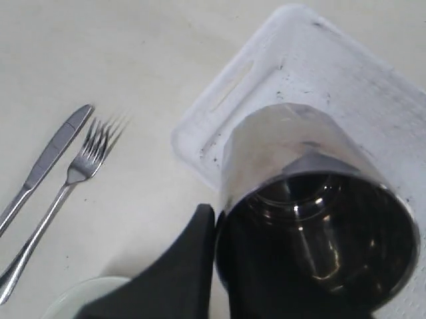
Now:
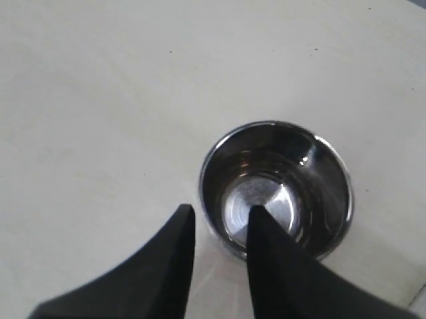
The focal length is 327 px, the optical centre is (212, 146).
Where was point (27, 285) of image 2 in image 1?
[27, 86]
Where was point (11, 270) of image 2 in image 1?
[16, 78]
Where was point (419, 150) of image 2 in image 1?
out of view
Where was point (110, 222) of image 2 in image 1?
[73, 47]
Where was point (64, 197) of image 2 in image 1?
[43, 34]
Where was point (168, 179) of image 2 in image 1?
[108, 19]
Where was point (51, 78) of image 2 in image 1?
out of view
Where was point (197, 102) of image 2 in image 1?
out of view
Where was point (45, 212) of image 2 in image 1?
[33, 44]
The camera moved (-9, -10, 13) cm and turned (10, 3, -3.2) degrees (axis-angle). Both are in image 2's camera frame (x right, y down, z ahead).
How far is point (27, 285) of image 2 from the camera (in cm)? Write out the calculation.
In image 1: (27, 86)
Lens distortion: small
With the camera's turn undone = (27, 86) rotated by (-10, -3, 3.2) degrees = (10, 132)
Disparity in y = 132 - 285 = -153 px
Pixels from centre = 132 - 146 = -14 px
Depth = (focal length * move down - pixels from centre * move ahead) / disparity = (327 * (-10) - (-14) * 13) / (-153) = (-3270 - (-182)) / (-153) = -3088 / (-153) = 20.2 cm
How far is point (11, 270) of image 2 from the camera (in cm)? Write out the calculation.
In image 1: (16, 78)
Lens distortion: small
With the camera's turn undone = (16, 78) rotated by (-10, -3, 3.2) degrees = (0, 123)
Disparity in y = 123 - 270 = -147 px
Pixels from centre = 123 - 146 = -23 px
Depth = (focal length * move down - pixels from centre * move ahead) / disparity = (327 * (-10) - (-23) * 13) / (-147) = (-3270 - (-299)) / (-147) = -2971 / (-147) = 20.2 cm
